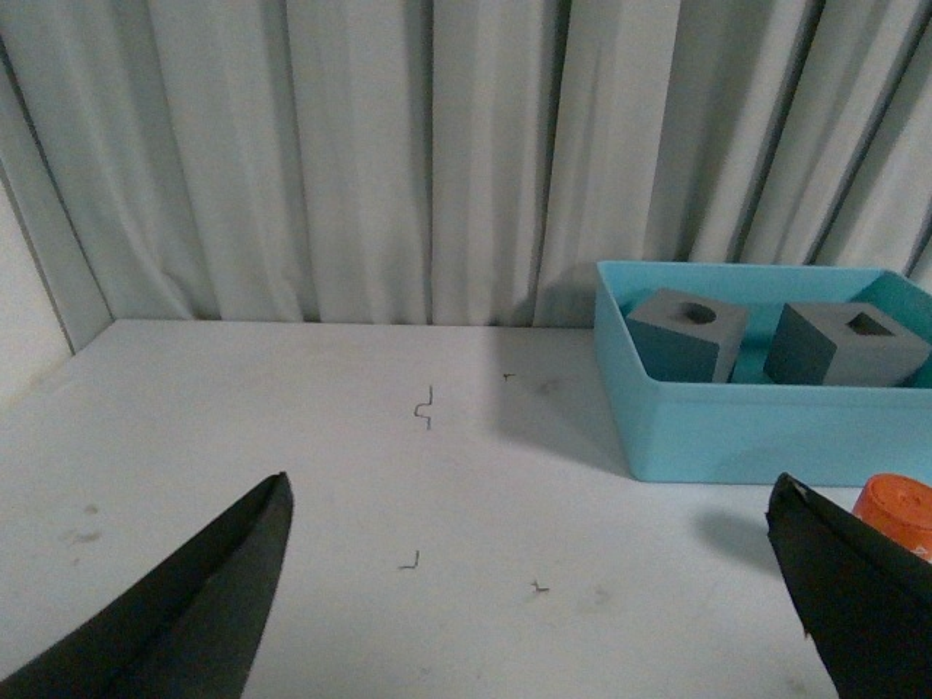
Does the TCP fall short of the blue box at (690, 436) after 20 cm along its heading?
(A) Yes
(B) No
(A)

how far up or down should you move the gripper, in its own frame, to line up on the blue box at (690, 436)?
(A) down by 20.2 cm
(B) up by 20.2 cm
(A)

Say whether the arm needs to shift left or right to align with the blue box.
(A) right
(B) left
(A)

